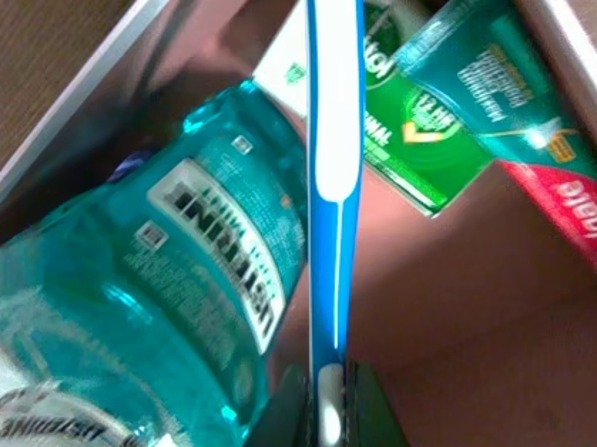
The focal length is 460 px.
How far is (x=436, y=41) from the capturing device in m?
0.13

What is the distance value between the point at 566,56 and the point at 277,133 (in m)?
0.11

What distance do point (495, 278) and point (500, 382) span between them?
4.6 cm

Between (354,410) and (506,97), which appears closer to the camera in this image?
(354,410)

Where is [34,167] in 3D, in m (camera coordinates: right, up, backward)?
(-0.081, 0.017, -0.145)

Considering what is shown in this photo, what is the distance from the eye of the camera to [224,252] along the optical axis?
0.12 m

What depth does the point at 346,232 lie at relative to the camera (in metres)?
0.08

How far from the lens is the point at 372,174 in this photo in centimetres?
20.4

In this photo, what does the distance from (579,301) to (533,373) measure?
40 millimetres

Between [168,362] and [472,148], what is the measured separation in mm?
120

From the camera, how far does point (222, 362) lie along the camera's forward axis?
10.7 cm

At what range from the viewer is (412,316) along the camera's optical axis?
23.7 cm

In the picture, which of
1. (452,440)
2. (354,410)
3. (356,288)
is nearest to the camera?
(354,410)

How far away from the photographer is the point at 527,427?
175mm

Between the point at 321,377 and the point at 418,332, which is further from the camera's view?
the point at 418,332

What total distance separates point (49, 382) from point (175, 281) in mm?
30

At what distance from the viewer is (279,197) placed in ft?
0.53

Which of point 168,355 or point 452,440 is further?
point 452,440

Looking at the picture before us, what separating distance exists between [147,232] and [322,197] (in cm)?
4.8

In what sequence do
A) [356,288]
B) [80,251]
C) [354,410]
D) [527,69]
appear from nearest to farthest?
[354,410]
[80,251]
[527,69]
[356,288]

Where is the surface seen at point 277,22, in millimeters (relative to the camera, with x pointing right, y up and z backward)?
(-8, 79, -180)

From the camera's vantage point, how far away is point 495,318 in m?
0.22

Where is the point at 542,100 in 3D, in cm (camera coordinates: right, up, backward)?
(7.1, 3.6, -13.2)
